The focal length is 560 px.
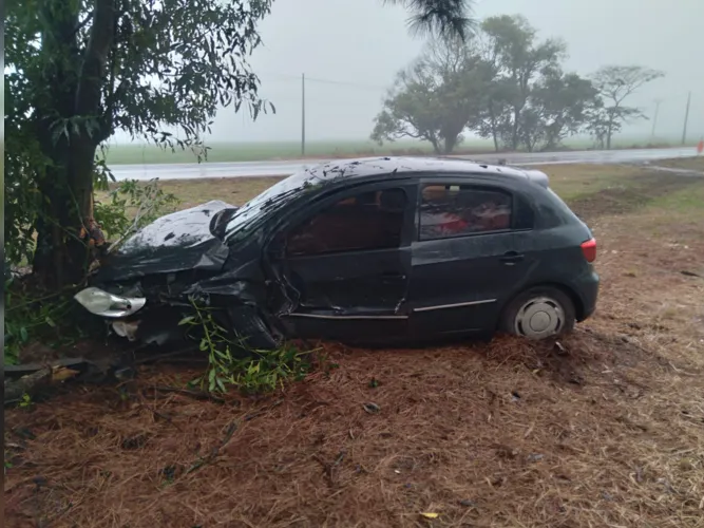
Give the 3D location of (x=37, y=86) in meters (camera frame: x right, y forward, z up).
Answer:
(-1.45, 2.61, 0.82)

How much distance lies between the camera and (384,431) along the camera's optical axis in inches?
108

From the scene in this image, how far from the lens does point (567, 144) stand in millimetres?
3442

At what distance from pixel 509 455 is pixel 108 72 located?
267 cm

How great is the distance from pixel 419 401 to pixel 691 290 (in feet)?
7.67

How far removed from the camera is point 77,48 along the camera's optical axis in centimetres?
268

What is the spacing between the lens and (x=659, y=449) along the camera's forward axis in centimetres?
263

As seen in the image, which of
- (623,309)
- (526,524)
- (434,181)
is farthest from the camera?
(623,309)

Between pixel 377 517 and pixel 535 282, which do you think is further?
pixel 535 282

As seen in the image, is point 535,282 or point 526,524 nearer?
point 526,524

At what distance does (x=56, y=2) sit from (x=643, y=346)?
3698 millimetres

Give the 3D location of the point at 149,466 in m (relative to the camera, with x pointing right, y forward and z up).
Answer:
(-0.88, 2.45, -0.88)

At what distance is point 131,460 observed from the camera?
248 cm

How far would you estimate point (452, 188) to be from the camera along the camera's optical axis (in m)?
3.36

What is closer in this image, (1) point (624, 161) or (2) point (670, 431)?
(2) point (670, 431)

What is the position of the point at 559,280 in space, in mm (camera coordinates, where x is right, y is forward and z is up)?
(1272, 3439, -100)

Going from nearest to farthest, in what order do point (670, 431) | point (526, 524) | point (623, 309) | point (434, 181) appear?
1. point (526, 524)
2. point (670, 431)
3. point (434, 181)
4. point (623, 309)

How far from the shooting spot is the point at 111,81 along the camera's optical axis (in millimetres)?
2838

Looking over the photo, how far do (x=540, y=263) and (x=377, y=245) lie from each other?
1007 millimetres

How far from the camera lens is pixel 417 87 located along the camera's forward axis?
131 inches

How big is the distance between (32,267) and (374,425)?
187 centimetres

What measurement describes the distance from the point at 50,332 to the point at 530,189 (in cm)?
279

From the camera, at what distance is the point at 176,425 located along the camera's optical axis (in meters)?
2.70
